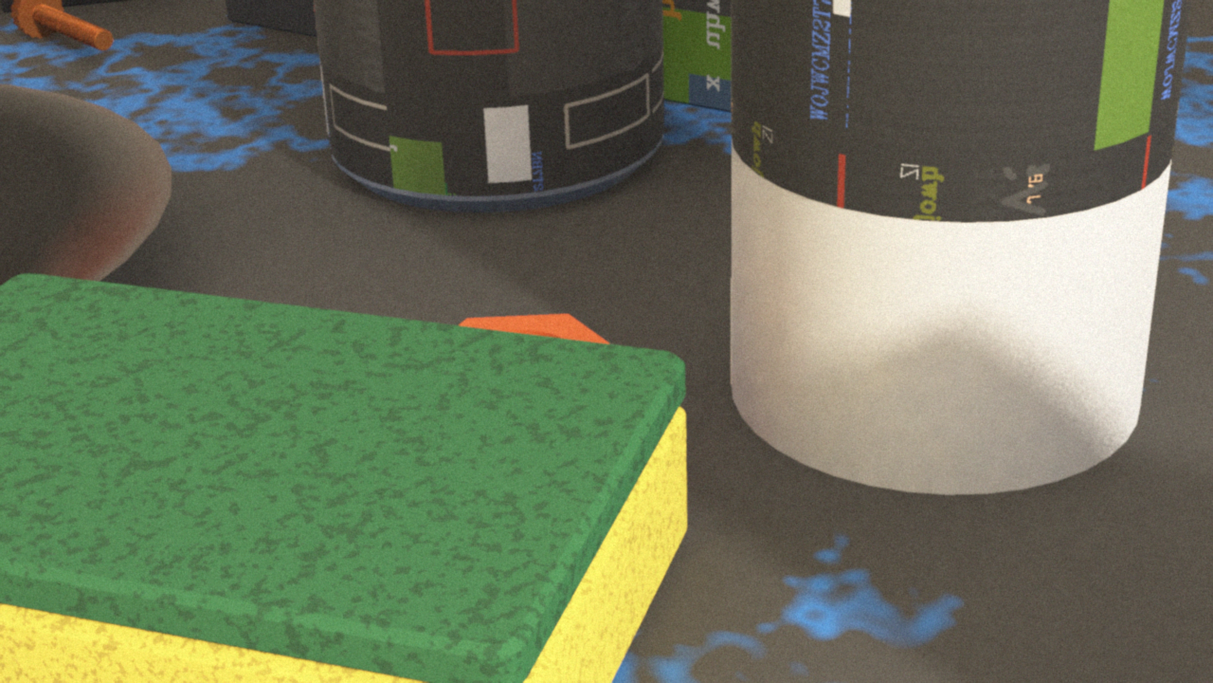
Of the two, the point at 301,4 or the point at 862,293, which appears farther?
the point at 301,4

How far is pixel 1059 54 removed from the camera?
0.694 feet

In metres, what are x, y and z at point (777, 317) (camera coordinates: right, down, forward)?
(0.023, -0.003, 0.242)

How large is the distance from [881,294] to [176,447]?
0.090m

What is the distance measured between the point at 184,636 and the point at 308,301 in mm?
123

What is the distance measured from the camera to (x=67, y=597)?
0.183 metres

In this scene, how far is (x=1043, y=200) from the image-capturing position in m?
0.220

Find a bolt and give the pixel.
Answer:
[54, 20]

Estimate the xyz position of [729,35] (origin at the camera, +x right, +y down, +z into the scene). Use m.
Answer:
(0.025, -0.062, 0.362)

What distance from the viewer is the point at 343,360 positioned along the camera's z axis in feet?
0.727

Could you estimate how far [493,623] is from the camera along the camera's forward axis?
0.173 meters

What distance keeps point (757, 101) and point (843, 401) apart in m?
0.042

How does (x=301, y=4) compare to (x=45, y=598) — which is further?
(x=301, y=4)

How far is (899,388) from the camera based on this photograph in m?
0.234

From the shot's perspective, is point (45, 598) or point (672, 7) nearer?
point (45, 598)

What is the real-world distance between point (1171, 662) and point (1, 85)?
0.251 meters

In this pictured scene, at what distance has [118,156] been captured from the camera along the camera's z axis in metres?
0.319

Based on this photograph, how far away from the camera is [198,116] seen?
1.243ft
